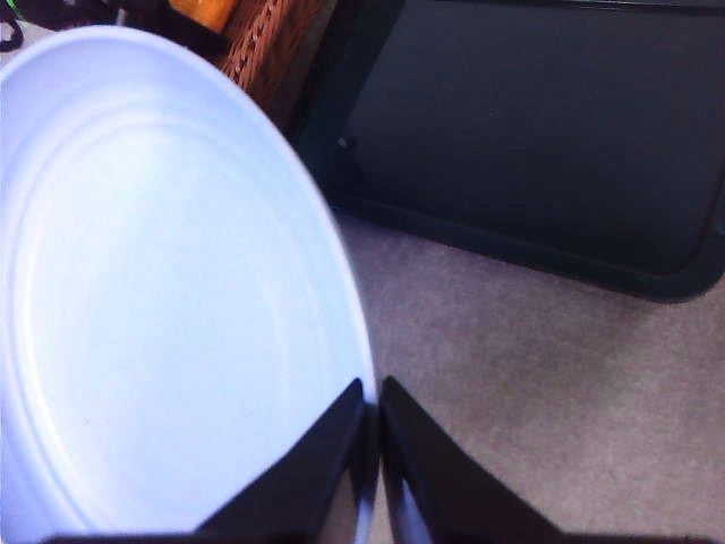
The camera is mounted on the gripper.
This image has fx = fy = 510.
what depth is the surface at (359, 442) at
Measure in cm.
about 9.8 cm
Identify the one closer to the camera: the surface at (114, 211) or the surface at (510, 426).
the surface at (114, 211)
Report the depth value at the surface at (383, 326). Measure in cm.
about 30.1 cm
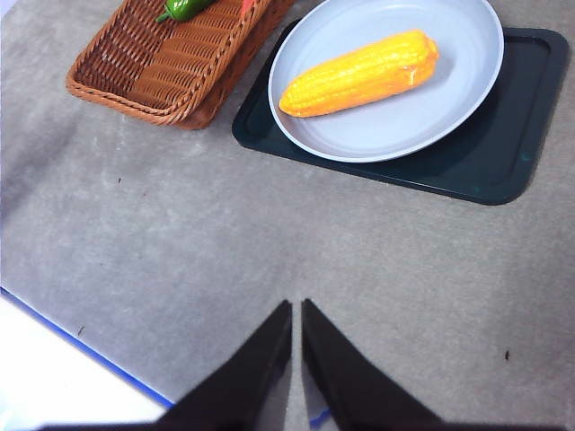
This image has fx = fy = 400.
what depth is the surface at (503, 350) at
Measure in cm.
about 25.5 cm
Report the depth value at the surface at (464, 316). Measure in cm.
about 27.1 cm
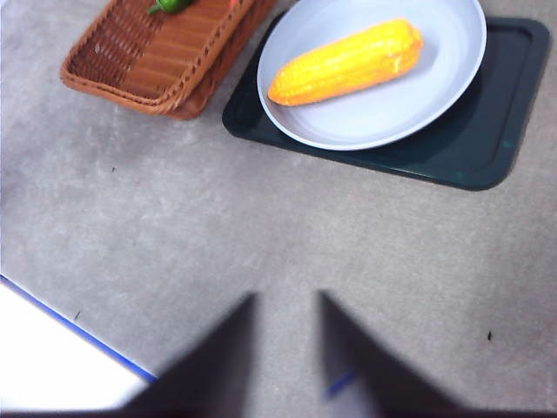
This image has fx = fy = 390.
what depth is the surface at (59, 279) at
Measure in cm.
about 41.0 cm
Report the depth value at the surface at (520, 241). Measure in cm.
about 26.9 cm
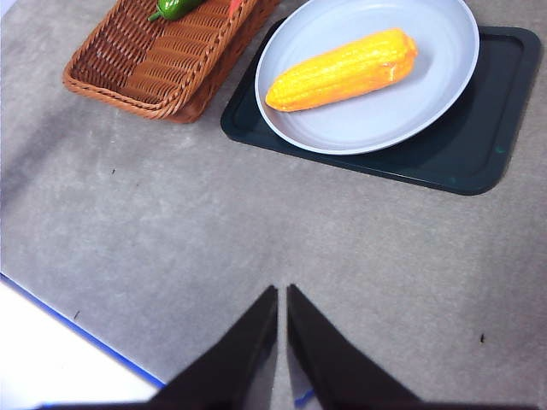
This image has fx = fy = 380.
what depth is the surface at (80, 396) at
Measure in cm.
about 34.2 cm
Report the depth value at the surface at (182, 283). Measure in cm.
about 35.3 cm
